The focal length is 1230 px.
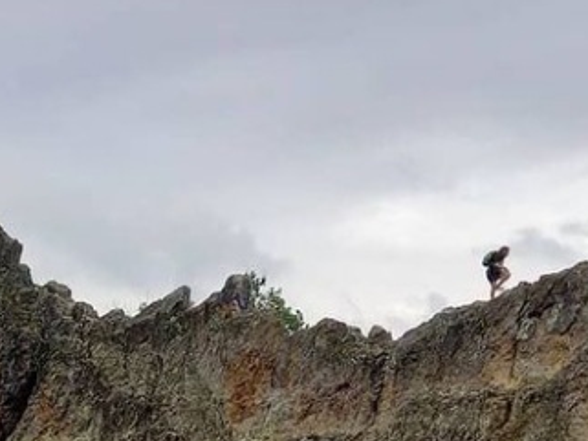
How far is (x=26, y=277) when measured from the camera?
208 ft

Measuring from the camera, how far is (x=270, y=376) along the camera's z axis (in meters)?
56.6

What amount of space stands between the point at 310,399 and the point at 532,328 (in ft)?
33.4

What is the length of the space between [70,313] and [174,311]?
600 centimetres

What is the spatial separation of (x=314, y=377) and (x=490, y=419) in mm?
9867

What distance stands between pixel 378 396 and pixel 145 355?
40.8 feet

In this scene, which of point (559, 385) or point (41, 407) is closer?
point (559, 385)

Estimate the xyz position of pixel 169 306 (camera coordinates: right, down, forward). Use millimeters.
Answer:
(-6191, 4289, 61086)

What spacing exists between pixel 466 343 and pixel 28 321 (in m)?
22.5

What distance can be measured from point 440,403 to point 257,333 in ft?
36.8

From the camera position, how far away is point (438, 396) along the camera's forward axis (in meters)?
50.0

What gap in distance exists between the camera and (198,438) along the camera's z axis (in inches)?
2142

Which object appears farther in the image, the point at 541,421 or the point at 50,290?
the point at 50,290

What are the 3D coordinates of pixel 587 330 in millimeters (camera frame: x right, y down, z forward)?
(11383, 4327, 49409)

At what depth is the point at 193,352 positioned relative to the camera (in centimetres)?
5874

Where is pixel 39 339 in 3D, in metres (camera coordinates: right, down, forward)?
(-12.70, 5.95, 60.69)

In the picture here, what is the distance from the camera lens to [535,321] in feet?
167

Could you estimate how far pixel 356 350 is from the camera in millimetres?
54659

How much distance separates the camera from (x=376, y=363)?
54.0m

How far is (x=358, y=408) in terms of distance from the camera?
53.1 metres
